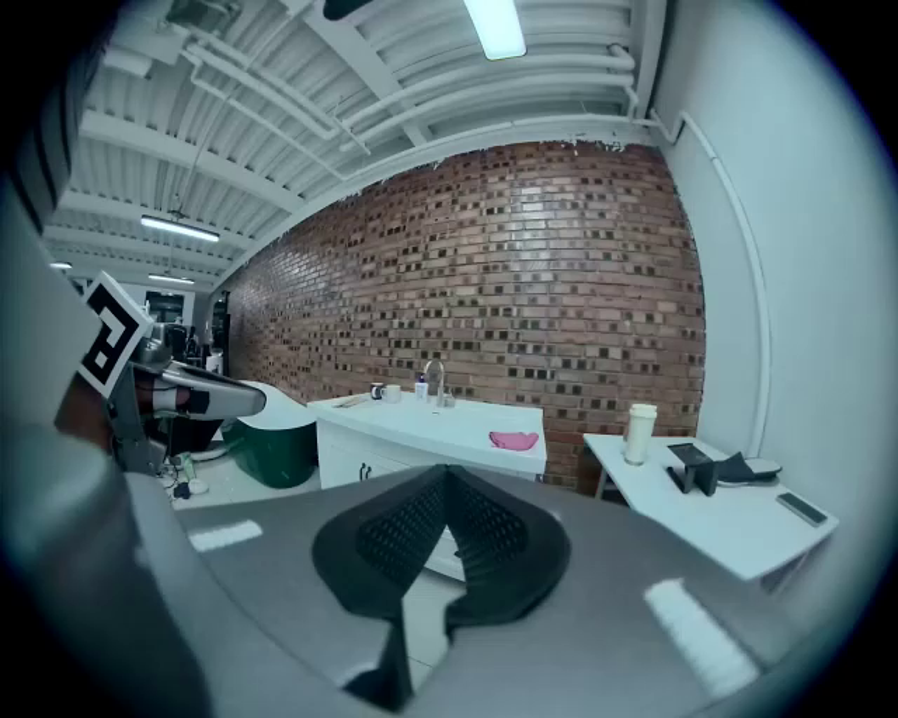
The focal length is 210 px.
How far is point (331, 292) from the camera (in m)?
1.490
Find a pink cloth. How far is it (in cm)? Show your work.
Position in the image: (512, 439)
Endpoints: (491, 440), (536, 442)
Size in pixels = √((536 − 491)² + (442 − 440)²) = 45 px
True size ≈ 14.9 cm
Distance = focal length × true size / size in pixels = 210 × 14.9 / 45 = 69.5 cm
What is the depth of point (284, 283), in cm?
177.5
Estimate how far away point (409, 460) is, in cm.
70.4
